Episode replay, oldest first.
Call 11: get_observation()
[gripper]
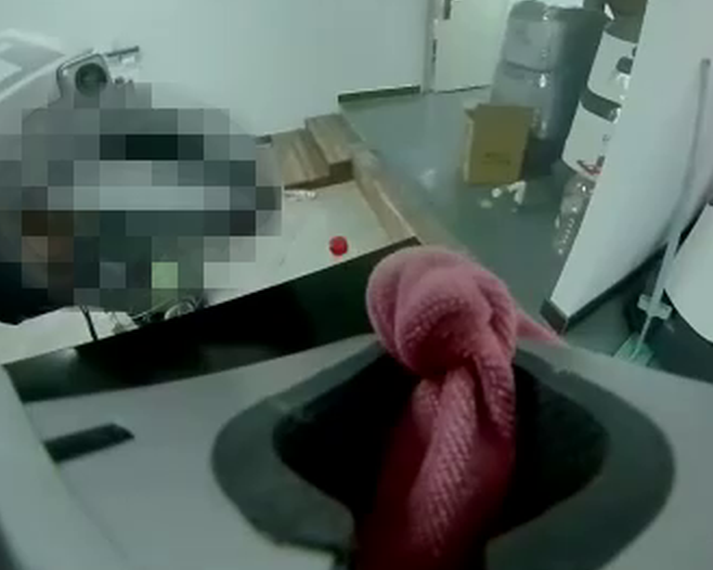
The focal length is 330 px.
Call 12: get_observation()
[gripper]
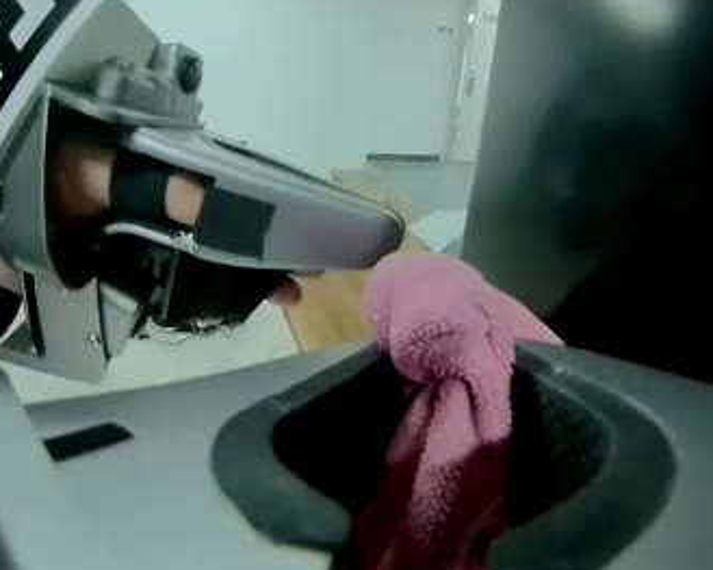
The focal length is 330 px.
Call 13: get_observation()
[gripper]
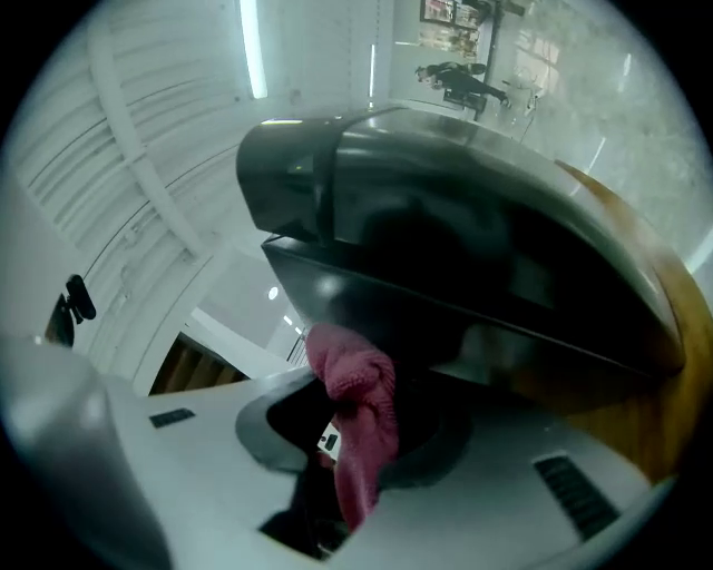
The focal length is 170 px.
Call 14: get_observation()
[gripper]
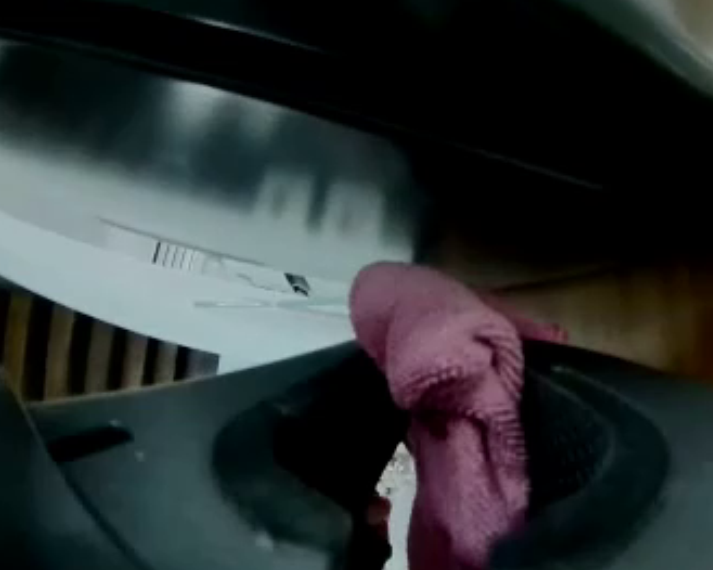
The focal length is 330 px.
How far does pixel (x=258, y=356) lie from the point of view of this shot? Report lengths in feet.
About 3.5 ft.

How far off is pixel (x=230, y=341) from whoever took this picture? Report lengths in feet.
About 3.5 ft.

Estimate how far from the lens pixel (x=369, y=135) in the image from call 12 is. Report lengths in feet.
About 10.4 ft.

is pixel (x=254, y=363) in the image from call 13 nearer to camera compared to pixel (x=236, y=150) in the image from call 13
Yes.

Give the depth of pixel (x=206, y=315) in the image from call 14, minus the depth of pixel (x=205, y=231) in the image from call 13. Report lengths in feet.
-0.6 ft.

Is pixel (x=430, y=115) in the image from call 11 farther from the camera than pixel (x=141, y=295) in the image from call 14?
Yes.

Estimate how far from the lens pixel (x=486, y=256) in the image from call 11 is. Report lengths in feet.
About 4.7 ft.

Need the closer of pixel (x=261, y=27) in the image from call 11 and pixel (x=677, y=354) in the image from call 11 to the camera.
Pixel (x=677, y=354) in the image from call 11.

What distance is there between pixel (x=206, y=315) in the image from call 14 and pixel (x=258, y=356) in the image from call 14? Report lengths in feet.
About 0.8 ft.

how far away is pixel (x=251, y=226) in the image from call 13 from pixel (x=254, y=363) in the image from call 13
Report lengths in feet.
About 3.7 ft.

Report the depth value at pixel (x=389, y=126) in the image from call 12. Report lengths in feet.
About 10.4 ft.

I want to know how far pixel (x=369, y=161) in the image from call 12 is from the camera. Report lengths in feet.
About 10.9 ft.

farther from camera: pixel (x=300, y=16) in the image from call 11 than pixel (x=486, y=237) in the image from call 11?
Yes.

